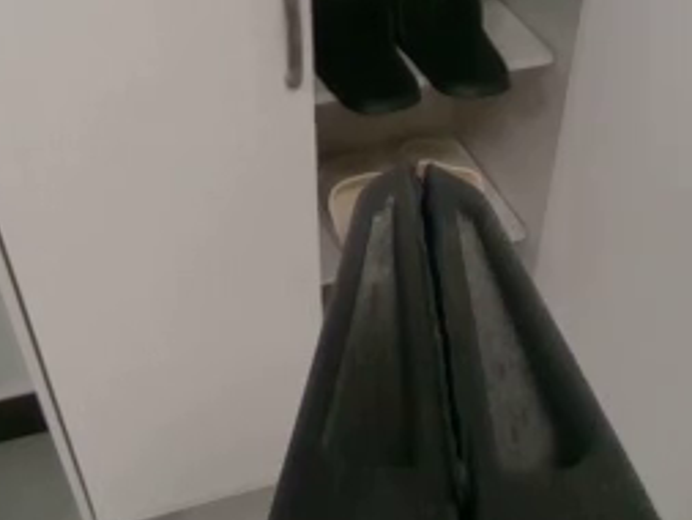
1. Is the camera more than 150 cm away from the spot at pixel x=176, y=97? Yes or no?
no
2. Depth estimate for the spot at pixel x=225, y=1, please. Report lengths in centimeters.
65.1 cm.
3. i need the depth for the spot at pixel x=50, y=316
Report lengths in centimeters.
It's roughly 78.9 cm from the lens.
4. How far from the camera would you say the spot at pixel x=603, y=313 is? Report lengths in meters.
Somewhere near 0.914 m.
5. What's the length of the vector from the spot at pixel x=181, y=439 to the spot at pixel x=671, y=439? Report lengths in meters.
They're about 0.487 m apart.
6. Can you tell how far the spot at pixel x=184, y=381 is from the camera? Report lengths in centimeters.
Depth: 89.3 cm.
